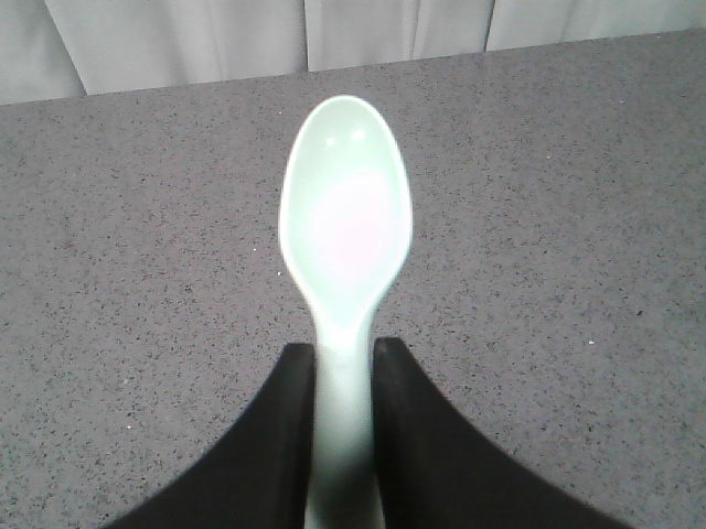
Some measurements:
Camera distance of the spot at pixel (150, 442)? Report lengths in cm. Format: JSON

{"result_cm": 40.9}

how far away is the spot at pixel (403, 271) from the spot at pixel (306, 327)
Report lengths in cm. Format: JSON

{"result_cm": 10.3}

which is deeper the spot at pixel (273, 207) or the spot at pixel (306, 327)
Format: JSON

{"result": "spot at pixel (273, 207)"}

how far away is the spot at pixel (222, 343) from the camera in this shot
Report lengths in cm. Format: JSON

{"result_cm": 45.8}

